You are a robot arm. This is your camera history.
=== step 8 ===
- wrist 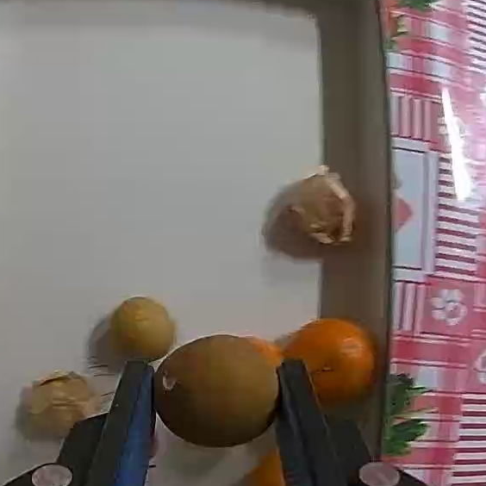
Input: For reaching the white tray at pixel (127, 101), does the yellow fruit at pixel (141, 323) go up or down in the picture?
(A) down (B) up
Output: (B) up
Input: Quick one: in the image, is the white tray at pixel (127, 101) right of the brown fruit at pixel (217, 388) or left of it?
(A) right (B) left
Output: (B) left
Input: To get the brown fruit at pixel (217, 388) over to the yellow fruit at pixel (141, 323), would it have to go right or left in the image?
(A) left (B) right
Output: (A) left
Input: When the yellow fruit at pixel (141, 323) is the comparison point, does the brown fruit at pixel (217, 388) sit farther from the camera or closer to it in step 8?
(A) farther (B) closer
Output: (B) closer
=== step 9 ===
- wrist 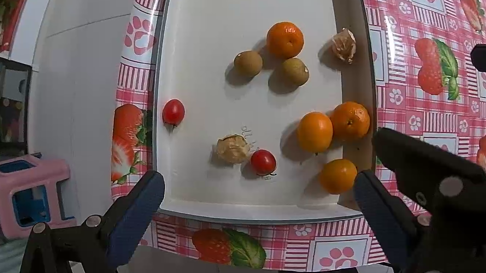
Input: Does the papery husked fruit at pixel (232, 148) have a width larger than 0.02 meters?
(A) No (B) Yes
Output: (B) Yes
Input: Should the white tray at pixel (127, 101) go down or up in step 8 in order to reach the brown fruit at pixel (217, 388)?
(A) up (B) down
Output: (B) down
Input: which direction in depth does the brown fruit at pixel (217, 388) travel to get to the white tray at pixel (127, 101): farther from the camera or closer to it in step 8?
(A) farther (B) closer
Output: (A) farther
